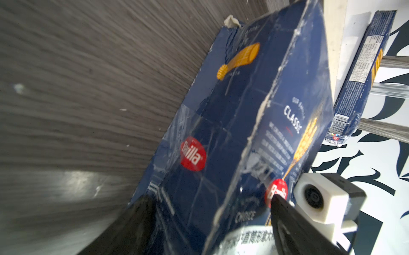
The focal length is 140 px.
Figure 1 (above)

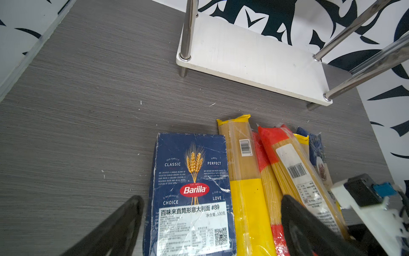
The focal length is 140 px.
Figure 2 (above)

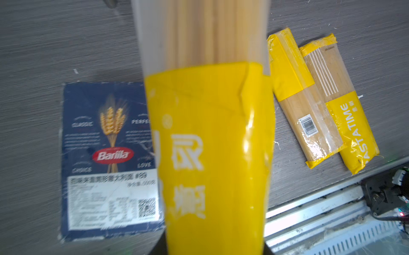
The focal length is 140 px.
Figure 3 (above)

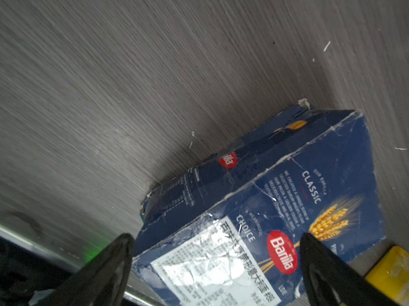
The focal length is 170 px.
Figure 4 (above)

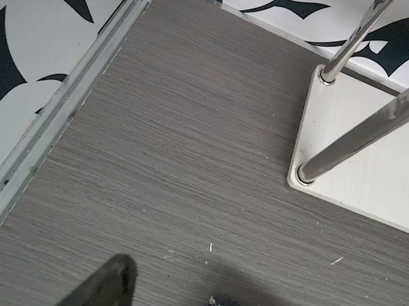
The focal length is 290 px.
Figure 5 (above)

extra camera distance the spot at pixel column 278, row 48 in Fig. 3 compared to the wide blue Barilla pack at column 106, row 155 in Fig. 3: 10.5 centimeters
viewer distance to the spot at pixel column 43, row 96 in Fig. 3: 25.1 centimeters
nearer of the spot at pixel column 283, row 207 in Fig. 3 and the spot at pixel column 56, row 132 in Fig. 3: the spot at pixel column 56, row 132 in Fig. 3
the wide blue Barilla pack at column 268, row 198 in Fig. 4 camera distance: 12.1 centimeters
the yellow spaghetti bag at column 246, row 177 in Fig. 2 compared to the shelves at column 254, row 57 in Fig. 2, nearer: the yellow spaghetti bag
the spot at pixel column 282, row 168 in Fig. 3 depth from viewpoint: 29.6 centimeters
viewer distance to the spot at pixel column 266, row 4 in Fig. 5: 51.9 centimeters
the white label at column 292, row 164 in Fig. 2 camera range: 28.9 centimeters
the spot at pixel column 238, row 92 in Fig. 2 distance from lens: 45.7 centimeters
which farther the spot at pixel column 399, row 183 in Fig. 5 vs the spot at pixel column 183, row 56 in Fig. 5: the spot at pixel column 183, row 56 in Fig. 5
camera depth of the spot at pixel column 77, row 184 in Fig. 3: 18.2 centimeters
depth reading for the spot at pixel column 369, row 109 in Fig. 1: 64.1 centimeters
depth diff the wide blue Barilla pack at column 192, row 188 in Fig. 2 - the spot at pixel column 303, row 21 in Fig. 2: -32.2 centimeters
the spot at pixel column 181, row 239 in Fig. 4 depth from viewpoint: 12.0 centimeters
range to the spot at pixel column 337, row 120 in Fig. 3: 29.7 centimeters
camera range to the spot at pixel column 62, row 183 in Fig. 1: 7.2 centimeters
